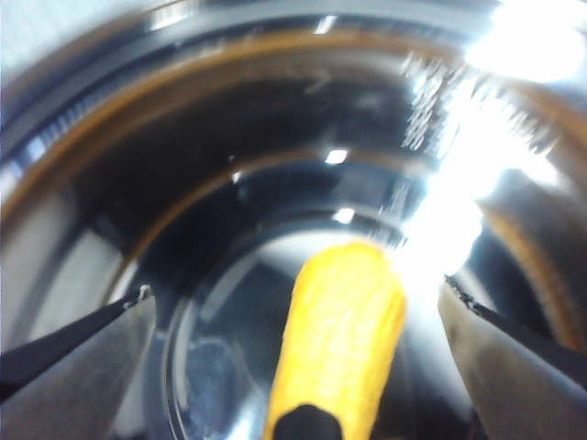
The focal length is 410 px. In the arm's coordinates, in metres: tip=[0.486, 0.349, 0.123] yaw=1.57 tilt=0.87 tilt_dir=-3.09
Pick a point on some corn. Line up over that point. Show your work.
Corn: pixel (338, 331)
Spot straight below the gripper: (300, 298)
Gap right in the image ~ 0.012 m
Gap up in the image ~ -0.011 m
Image right, in the arm's axes = (cos(yaw), sin(yaw)) = (cos(1.57), sin(1.57)) = (0.001, 1.000)
Image up, in the arm's axes = (-sin(yaw), cos(yaw)) = (-1.000, 0.001)
Move = gap right * image right + gap up * image up = 0.012 * (0.001, 1.000) + (-0.011) * (-1.000, 0.001) = (0.011, 0.012) m
Target = tip + move = (0.486, 0.349) + (0.011, 0.012) = (0.497, 0.361) m
Length of the move = sqrt(0.011**2 + 0.012**2) = 0.016 m
Lined up already (within 0.02 m)? 0.016 < 0.02, so yes
